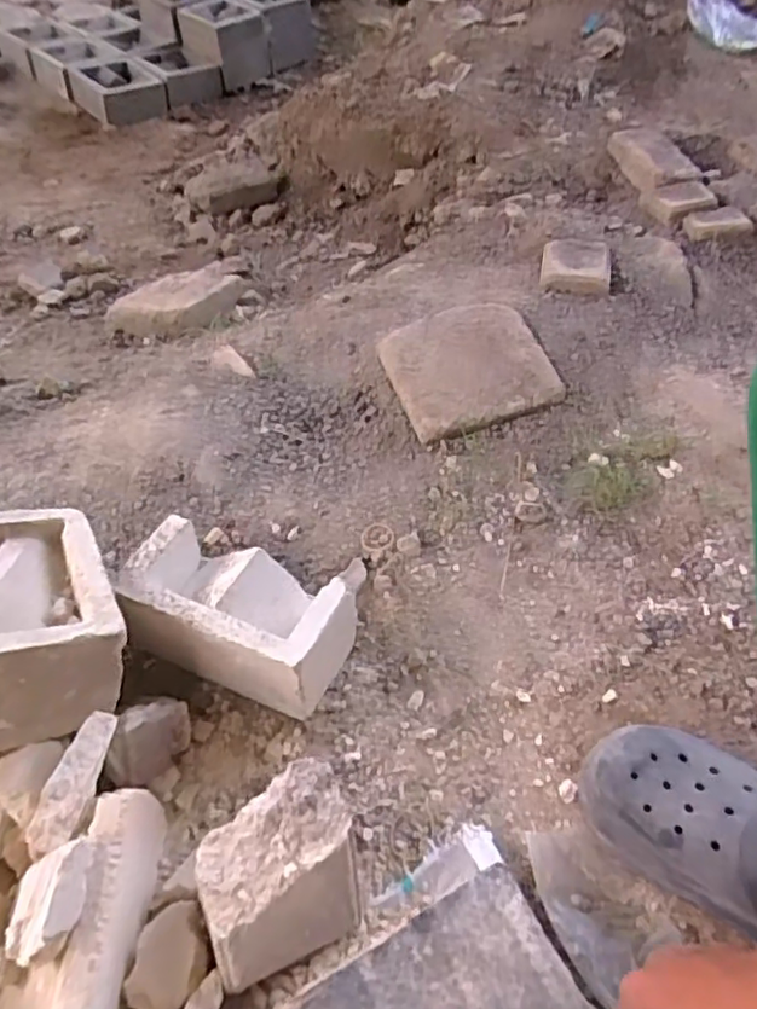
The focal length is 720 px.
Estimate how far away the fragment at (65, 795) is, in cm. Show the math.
Edges: (113, 714), (32, 861)
Real size ≈ 12.6 cm
Size in the image = sqrt((113 - 32)^2 + (861 - 714)^2) = 168 px
Distance from the camera = focal length * real size / size in the image = 720 * 12.6 / 168 = 54.0 cm
